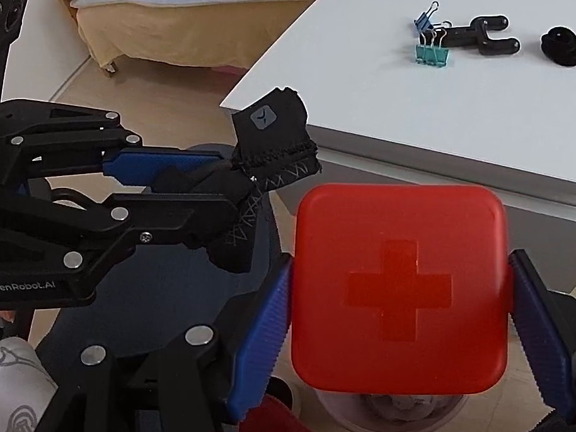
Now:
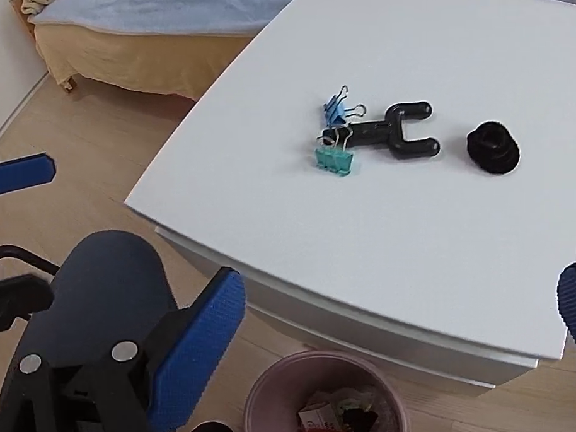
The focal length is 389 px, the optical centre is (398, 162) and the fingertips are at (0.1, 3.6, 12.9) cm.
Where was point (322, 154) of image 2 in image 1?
[423, 49]
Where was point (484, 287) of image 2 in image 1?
[573, 143]
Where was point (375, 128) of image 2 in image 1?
[464, 31]
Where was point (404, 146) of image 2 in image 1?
[490, 43]
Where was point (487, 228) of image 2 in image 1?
[567, 103]
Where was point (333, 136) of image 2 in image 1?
[430, 36]
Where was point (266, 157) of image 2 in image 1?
[366, 60]
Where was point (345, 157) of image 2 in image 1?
[442, 52]
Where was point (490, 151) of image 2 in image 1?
[562, 46]
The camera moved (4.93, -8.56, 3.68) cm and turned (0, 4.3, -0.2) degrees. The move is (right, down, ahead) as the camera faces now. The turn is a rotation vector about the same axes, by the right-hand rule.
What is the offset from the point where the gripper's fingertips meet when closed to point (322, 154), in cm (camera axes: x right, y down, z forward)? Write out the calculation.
In image 1: (423, 49)
Lens distortion: small
Corrected for the turn = (423, 49) rotated by (0, -4.3, 0.2) degrees = (394, 49)
Parallax in y = 49 − 154 = -105 px
Pixels from centre = 49 − 162 = -113 px
Depth = (focal length × move down − pixels from centre × move ahead) ÷ parallax = (389 × (-8.56) − (-113) × 3.68) ÷ (-105) = (-3329.84 − (-415.84)) ÷ (-105) = -2914 ÷ (-105) = 27.8 cm
Right of the camera = (x − centre x) × depth ÷ focal length = (322 − 398) × 27.8 ÷ 389 = -5.4 cm
Down from the camera = (y − centre y) × depth ÷ focal length = (154 − 162) × 27.8 ÷ 389 = -0.6 cm
Offset = (right, down, depth) − fingertips = (-5.4, -0.6, 27.8) − (0.1, 3.6, 12.9) = (-5.5, -4.2, 14.9) cm
If I closed now, would that point be between the fingertips? no
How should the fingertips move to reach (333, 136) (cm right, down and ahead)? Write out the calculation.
In image 1: (430, 36)
Lens distortion: small
Corrected for the turn = (430, 36) rotated by (0, -4.3, 0.2) degrees = (401, 36)
Parallax in y = 36 − 136 = -100 px
Pixels from centre = 36 − 162 = -126 px
Depth = (focal length × move down − pixels from centre × move ahead) ÷ parallax = (389 × (-8.56) − (-126) × 3.68) ÷ (-100) = (-3329.84 − (-463.68)) ÷ (-100) = -2866.16 ÷ (-100) = 28.7 cm
Right of the camera = (x − centre x) × depth ÷ focal length = (333 − 398) × 28.7 ÷ 389 = -4.8 cm
Down from the camera = (y − centre y) × depth ÷ focal length = (136 − 162) × 28.7 ÷ 389 = -1.9 cm
Offset = (right, down, depth) − fingertips = (-4.8, -1.9, 28.7) − (0.1, 3.6, 12.9) = (-4.9, -5.5, 15.8) cm
If I closed now, would that point be between the fingertips? no
